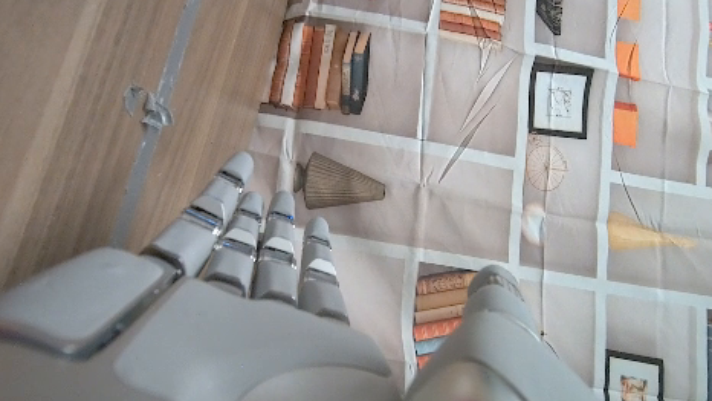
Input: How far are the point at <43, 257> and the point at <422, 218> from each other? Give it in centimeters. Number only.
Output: 44.1
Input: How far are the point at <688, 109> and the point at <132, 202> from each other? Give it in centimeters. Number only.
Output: 79.5
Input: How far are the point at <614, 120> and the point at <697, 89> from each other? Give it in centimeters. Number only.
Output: 15.5
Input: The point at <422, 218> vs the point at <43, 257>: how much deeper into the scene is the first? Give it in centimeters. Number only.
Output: 37.1
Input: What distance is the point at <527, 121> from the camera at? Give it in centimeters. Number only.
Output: 55.9
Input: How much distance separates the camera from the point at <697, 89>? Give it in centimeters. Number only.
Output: 61.5
